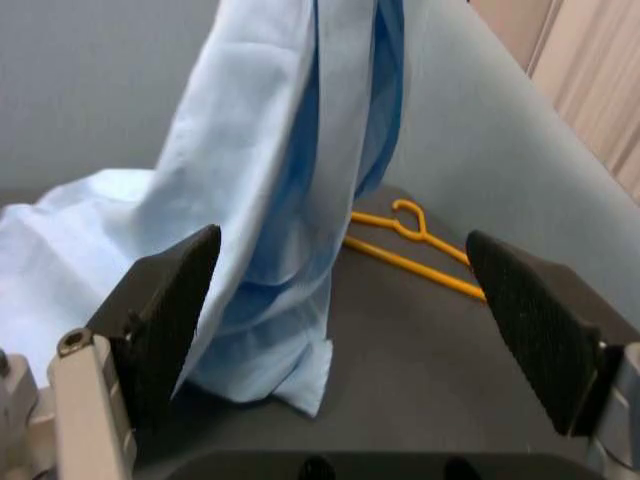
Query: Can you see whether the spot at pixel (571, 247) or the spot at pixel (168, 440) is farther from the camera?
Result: spot at pixel (571, 247)
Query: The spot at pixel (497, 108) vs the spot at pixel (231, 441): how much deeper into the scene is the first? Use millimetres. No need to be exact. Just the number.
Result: 308
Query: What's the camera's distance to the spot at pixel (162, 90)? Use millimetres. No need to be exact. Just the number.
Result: 536
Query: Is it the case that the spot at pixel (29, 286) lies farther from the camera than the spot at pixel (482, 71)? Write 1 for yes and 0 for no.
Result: 0
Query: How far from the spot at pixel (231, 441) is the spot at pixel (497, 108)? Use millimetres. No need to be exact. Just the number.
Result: 568
